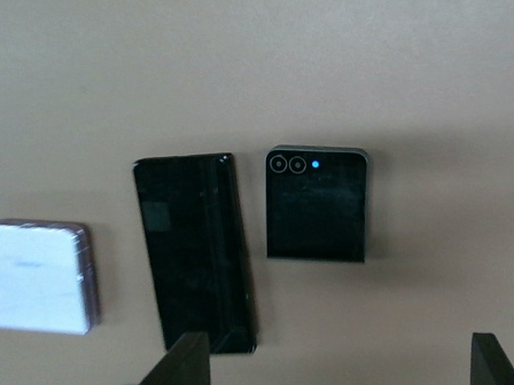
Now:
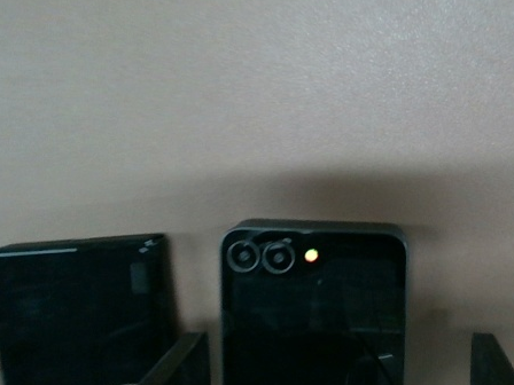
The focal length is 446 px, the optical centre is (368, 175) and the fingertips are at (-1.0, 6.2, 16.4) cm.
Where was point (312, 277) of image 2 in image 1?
[316, 176]
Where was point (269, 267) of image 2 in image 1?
[292, 170]
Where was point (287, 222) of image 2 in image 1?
[302, 147]
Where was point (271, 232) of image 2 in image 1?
[293, 150]
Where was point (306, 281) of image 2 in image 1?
[312, 178]
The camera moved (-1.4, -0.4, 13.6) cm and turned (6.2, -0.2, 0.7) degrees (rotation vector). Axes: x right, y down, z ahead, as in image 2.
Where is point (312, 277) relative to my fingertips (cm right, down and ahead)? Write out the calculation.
Same point in image 1: (316, 176)
Lens distortion: small
Without the rotation = (316, 176) rotated by (-6.2, 0.2, -0.7) degrees = (318, 225)
Disparity in y = 225 - 277 = -52 px
Pixels from centre = 225 - 175 = 50 px
Depth = (focal length * move down - pixels from centre * move ahead) / disparity = (446 * (-0.4) - 50 * 13.6) / (-52) = (-178.4 - 680) / (-52) = -858.4 / (-52) = 16.5 cm
Right of the camera = (x - centre x) * depth / focal length = (312 - 368) * 16.5 / 446 = -2.1 cm
Down from the camera = (y - centre y) * depth / focal length = (277 - 175) * 16.5 / 446 = 3.8 cm
From the fingertips = (right, down, depth) - fingertips = (-2.1, 3.8, 16.5) - (-1.0, 6.2, 16.4) = (-1.1, -2.4, 0.1) cm
Would closing now pinch that exact spot? no
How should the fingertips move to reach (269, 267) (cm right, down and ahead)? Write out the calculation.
Same point in image 1: (292, 170)
Lens distortion: small
Without the rotation = (292, 170) rotated by (-6.2, 0.2, -0.7) degrees = (293, 219)
Disparity in y = 219 - 267 = -48 px
Pixels from centre = 219 - 175 = 44 px
Depth = (focal length * move down - pixels from centre * move ahead) / disparity = (446 * (-0.4) - 44 * 13.6) / (-48) = (-178.4 - 598.4) / (-48) = -776.8 / (-48) = 16.2 cm
Right of the camera = (x - centre x) * depth / focal length = (269 - 368) * 16.2 / 446 = -3.6 cm
Down from the camera = (y - centre y) * depth / focal length = (267 - 175) * 16.2 / 446 = 3.3 cm
From the fingertips = (right, down, depth) - fingertips = (-3.6, 3.3, 16.2) - (-1.0, 6.2, 16.4) = (-2.6, -2.9, -0.2) cm
Would closing now pinch that exact spot? no
